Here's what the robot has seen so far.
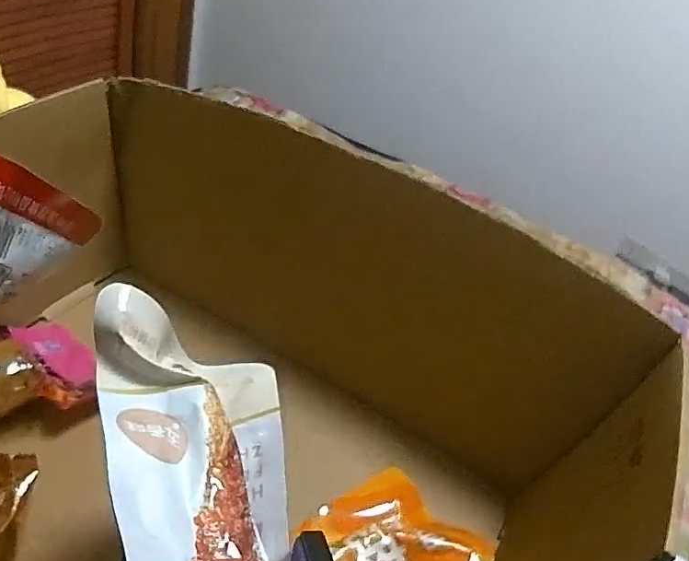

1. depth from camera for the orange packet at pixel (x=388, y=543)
approx. 0.207 m
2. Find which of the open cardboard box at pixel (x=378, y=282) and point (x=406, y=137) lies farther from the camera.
point (x=406, y=137)
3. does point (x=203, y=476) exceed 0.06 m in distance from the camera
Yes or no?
yes
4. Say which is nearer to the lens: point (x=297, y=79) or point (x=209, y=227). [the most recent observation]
point (x=209, y=227)
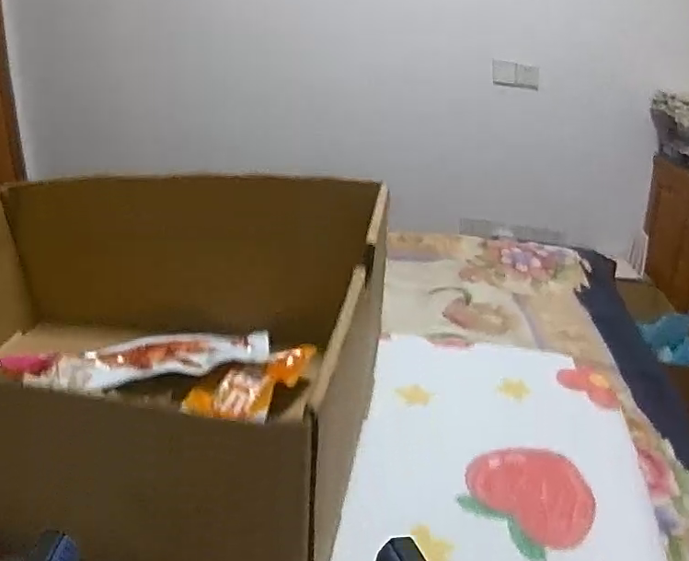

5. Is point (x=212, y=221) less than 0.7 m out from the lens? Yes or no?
yes
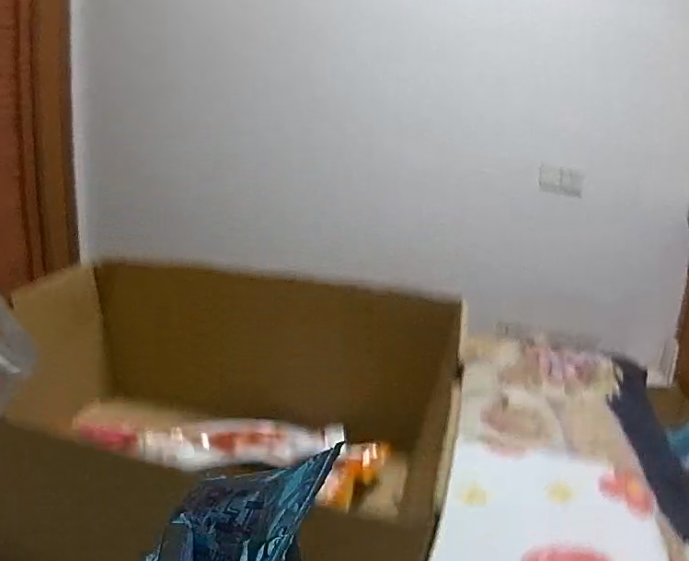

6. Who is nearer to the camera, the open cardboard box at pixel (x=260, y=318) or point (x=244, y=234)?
the open cardboard box at pixel (x=260, y=318)
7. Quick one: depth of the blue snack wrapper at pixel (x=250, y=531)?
approx. 0.095 m
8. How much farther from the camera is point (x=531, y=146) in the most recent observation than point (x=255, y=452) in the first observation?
1.843 m
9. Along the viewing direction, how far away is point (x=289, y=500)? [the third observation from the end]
approx. 0.235 m
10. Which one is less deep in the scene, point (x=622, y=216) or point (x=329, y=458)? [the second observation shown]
point (x=329, y=458)
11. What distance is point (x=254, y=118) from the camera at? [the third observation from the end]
approx. 0.255 m
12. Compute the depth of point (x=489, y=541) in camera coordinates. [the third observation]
approx. 0.328 m
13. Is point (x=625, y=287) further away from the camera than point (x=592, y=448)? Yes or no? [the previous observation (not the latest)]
yes
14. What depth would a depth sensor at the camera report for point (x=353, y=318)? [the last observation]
approx. 0.409 m
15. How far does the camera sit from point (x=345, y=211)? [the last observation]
approx. 2.141 m
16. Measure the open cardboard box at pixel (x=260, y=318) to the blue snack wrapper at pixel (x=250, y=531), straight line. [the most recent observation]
approx. 0.334 m
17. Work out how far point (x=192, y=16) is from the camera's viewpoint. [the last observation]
approx. 2.018 m
